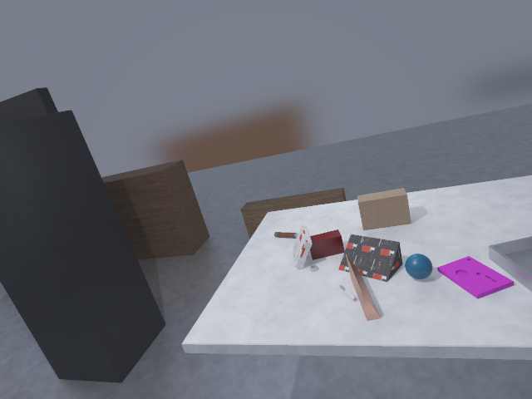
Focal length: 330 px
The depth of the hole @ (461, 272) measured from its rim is 0.6 cm.
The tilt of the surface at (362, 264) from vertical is 53 degrees.
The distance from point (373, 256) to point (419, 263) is 12.1 cm.
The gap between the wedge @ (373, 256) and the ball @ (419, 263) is 2.8 cm.
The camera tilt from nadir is 72 degrees.
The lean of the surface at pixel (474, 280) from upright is 90 degrees.
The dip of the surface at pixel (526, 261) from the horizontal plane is 0 degrees.
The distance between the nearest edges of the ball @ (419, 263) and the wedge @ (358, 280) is 9.5 cm.
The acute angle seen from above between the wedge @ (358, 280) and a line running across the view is 88 degrees.
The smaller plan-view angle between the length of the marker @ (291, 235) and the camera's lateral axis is 34 degrees.
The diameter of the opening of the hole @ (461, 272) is 2.3 cm.
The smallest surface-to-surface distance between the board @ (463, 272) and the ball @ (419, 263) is 1.9 cm.
